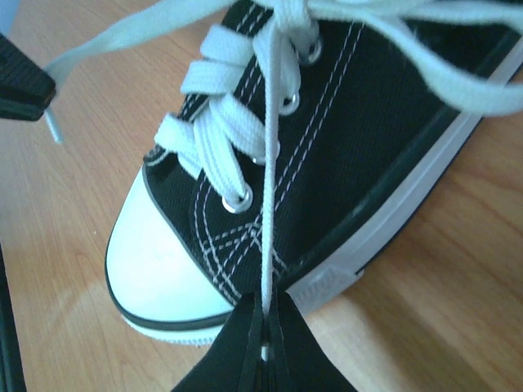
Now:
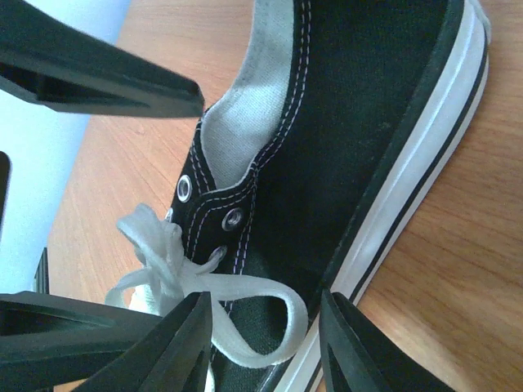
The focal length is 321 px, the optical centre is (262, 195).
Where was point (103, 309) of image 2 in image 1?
moved
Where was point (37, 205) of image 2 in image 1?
out of view
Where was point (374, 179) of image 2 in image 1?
moved
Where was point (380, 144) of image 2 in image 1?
moved
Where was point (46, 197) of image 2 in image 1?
out of view
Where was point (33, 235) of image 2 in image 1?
out of view
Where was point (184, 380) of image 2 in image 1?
on the gripper
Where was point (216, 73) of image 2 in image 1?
out of view
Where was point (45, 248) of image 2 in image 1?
out of view
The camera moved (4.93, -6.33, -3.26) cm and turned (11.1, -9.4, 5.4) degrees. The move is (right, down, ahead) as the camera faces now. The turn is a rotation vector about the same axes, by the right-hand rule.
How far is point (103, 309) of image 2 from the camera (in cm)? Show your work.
Match in image 1: it moved, so can't triangulate
Depth ≈ 9.7 cm
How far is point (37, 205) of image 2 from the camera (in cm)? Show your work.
Match in image 1: out of view, so can't triangulate
Depth ≈ 64.1 cm
